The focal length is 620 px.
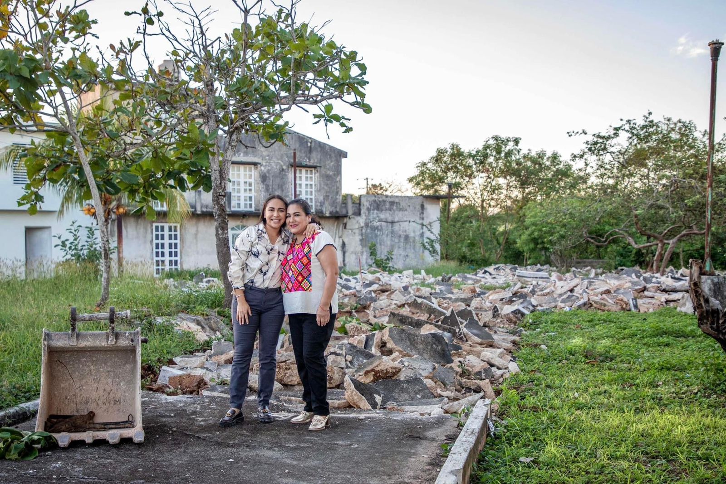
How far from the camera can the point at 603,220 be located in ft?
74.4

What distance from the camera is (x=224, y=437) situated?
4.69 meters

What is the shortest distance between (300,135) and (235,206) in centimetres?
401

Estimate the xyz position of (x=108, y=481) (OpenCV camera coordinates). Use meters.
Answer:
(-1.53, 1.45, 3.73)

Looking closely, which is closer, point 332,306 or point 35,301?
point 332,306

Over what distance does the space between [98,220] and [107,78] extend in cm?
186

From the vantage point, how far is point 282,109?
8711 mm

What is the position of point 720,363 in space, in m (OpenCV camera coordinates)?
(3.94, 1.34, 6.83)

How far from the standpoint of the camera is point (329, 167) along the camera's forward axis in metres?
26.5

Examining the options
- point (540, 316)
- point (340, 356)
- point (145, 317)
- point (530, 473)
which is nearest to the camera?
point (530, 473)

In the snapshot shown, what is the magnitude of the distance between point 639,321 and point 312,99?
6999 millimetres

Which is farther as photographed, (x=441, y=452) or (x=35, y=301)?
(x=35, y=301)

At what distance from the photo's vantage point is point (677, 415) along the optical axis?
17.5ft

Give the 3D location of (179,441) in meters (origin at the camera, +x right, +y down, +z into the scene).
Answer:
(-1.35, 1.47, 4.56)

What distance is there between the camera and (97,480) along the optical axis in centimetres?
374

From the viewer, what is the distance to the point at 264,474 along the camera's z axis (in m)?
3.90

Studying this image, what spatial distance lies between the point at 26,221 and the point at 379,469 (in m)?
23.3

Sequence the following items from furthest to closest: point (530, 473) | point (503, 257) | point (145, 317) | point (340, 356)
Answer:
1. point (503, 257)
2. point (145, 317)
3. point (340, 356)
4. point (530, 473)

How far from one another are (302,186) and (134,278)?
14156 mm

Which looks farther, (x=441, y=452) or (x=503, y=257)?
(x=503, y=257)

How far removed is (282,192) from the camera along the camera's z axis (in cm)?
2572

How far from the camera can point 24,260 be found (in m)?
20.4

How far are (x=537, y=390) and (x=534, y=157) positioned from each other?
28844mm
